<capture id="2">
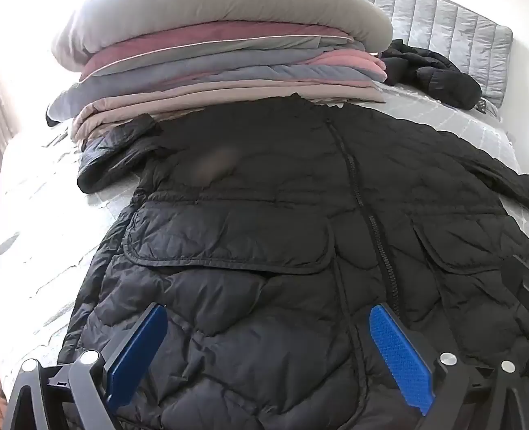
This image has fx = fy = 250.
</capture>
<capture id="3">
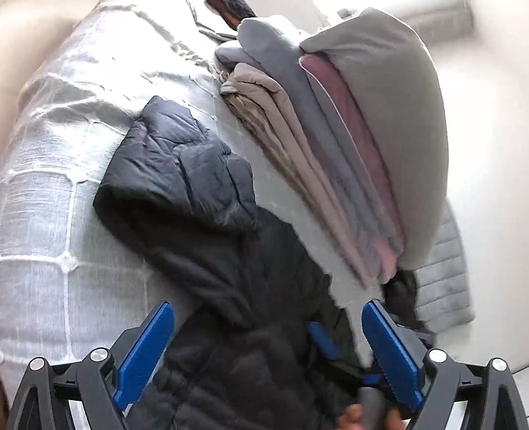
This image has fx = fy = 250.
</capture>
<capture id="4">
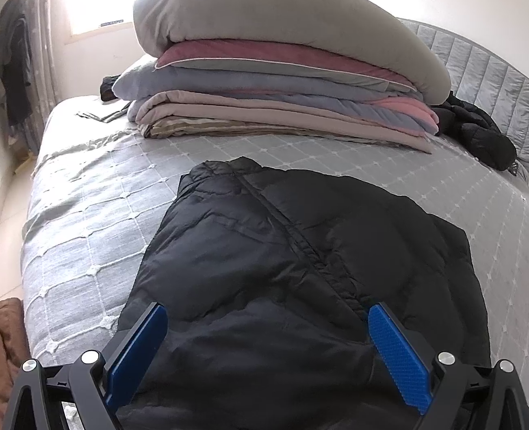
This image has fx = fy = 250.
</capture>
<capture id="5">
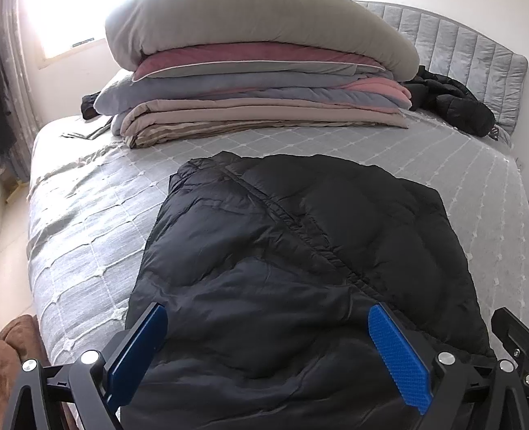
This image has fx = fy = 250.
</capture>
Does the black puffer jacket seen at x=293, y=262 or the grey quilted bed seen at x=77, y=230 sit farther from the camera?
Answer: The grey quilted bed
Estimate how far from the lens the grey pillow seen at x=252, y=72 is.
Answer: 56.3 centimetres
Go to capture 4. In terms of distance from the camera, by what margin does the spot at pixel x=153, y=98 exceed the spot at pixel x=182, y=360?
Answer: 39.6 centimetres
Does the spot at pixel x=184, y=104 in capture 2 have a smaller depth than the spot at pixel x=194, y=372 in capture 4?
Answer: No
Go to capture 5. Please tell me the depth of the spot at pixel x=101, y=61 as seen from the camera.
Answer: 140.1 centimetres
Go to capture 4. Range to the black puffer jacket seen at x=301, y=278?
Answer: 13.7 centimetres
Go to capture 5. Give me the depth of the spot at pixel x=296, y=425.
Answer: 8.6 centimetres
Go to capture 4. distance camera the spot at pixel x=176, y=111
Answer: 52.0 centimetres
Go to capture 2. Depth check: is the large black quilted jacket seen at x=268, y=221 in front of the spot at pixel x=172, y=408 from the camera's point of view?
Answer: No
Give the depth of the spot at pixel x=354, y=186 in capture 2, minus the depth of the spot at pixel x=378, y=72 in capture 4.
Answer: -23.3 centimetres
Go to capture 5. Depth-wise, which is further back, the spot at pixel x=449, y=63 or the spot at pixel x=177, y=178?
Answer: The spot at pixel x=449, y=63
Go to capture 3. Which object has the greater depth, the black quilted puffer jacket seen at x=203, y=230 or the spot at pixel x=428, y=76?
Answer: The spot at pixel x=428, y=76
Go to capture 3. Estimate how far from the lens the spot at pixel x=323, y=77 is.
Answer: 45.8 centimetres
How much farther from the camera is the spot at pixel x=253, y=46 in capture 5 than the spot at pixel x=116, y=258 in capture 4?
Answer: 26.4 centimetres
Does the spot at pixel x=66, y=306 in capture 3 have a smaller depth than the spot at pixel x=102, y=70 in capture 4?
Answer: Yes
